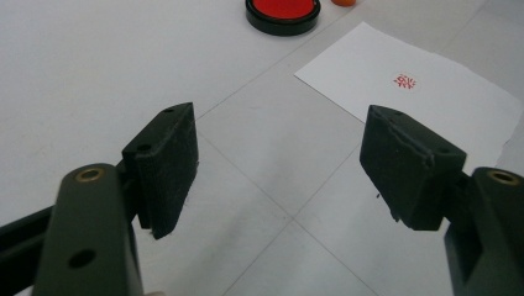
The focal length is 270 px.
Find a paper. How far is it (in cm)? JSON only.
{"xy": [372, 70], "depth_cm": 21.9}
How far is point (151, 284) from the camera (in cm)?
13.1
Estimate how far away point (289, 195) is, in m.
0.160
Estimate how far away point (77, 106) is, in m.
0.185
